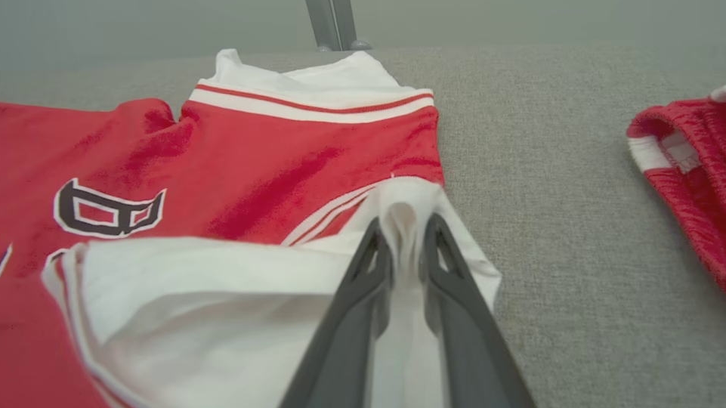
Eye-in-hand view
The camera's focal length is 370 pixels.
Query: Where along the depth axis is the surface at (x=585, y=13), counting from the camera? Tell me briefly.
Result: The z-distance from the camera to the surface at (x=585, y=13) is 0.552m.
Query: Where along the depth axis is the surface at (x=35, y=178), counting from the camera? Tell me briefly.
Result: The z-distance from the camera to the surface at (x=35, y=178) is 0.222m.
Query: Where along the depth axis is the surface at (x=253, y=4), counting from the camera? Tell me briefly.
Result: The z-distance from the camera to the surface at (x=253, y=4) is 0.637m.
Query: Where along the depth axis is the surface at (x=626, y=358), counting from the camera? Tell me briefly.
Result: The z-distance from the camera to the surface at (x=626, y=358) is 0.122m.
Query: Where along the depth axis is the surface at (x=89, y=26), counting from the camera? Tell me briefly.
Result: The z-distance from the camera to the surface at (x=89, y=26) is 0.716m.
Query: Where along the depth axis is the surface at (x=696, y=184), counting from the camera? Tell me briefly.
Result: The z-distance from the camera to the surface at (x=696, y=184) is 0.153m.
